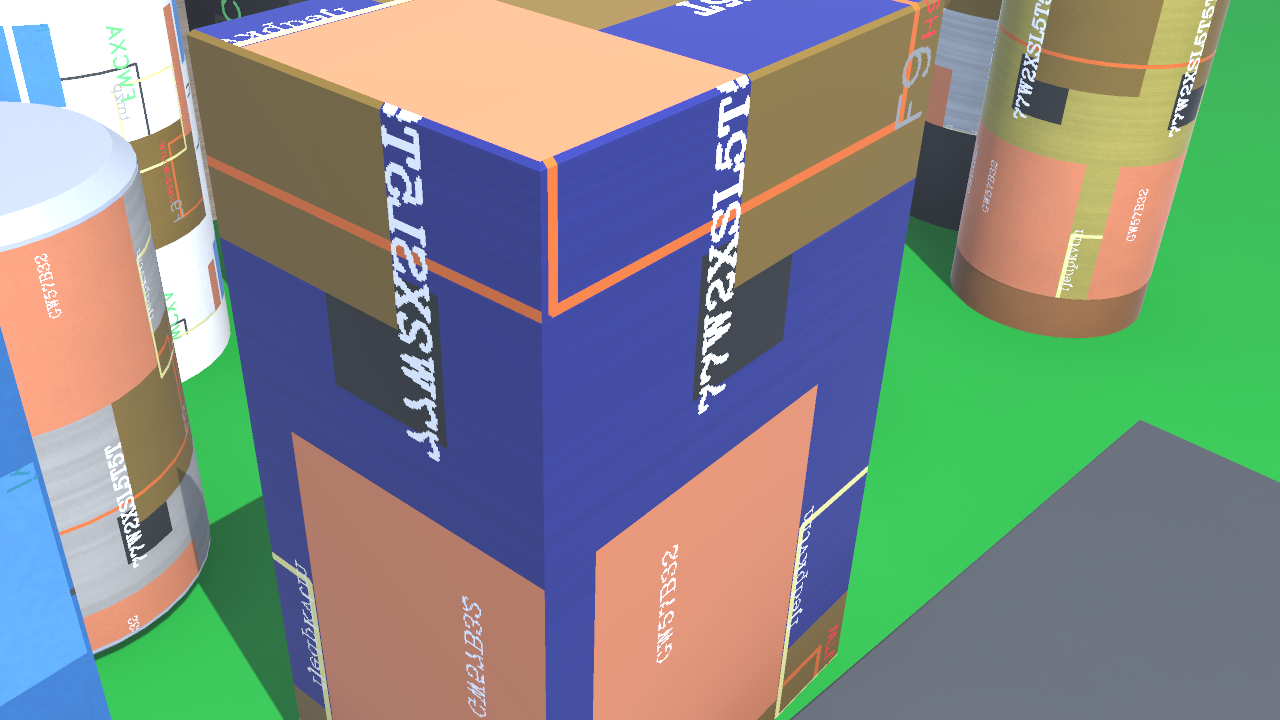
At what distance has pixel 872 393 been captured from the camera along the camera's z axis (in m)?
0.249

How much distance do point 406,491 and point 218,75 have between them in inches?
2.66

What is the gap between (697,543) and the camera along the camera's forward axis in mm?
212

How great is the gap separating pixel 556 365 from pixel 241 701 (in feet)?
0.518

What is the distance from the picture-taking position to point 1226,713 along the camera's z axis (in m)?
0.251

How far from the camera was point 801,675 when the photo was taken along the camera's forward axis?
0.913 feet

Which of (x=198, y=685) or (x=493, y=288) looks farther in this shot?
(x=198, y=685)

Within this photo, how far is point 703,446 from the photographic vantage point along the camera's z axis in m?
0.201

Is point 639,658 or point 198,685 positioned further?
point 198,685

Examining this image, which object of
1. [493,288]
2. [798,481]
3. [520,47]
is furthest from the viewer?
[798,481]

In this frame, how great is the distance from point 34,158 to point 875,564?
0.713 ft

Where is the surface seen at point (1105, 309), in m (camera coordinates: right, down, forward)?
(0.156, -0.017, 0.417)

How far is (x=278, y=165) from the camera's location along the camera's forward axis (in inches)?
7.04

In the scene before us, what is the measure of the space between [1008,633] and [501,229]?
0.168 meters

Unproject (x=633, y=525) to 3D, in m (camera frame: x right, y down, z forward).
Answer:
(-0.001, 0.026, 0.192)

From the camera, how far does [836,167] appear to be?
7.92 inches

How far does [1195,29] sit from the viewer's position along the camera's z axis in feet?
1.206

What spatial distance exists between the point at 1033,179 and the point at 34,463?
0.351 m

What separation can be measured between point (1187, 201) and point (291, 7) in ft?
1.420

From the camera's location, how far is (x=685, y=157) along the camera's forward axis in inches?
6.54

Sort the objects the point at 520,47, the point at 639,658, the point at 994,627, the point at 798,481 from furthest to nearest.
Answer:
the point at 994,627 → the point at 798,481 → the point at 639,658 → the point at 520,47

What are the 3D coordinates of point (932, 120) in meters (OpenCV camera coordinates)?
(0.112, -0.091, 0.474)

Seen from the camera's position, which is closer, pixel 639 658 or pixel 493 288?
pixel 493 288
